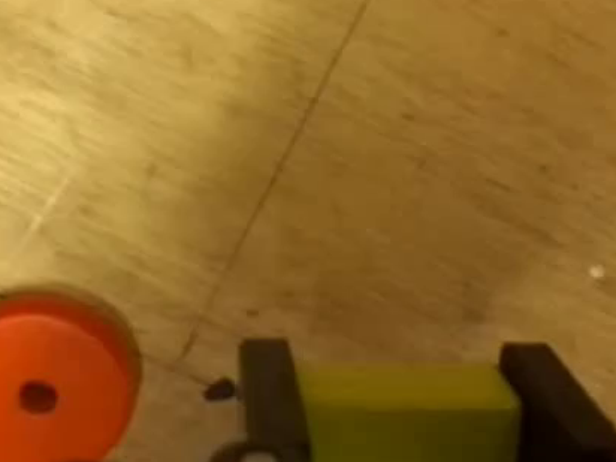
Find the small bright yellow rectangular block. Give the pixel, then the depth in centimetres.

x=411, y=458, 15.4 cm

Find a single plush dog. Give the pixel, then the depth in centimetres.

can't see any single plush dog

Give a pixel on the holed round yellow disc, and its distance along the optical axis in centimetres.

not in view

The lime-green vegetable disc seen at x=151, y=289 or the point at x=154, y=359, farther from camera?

not in frame

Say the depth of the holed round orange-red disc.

~19.4 cm

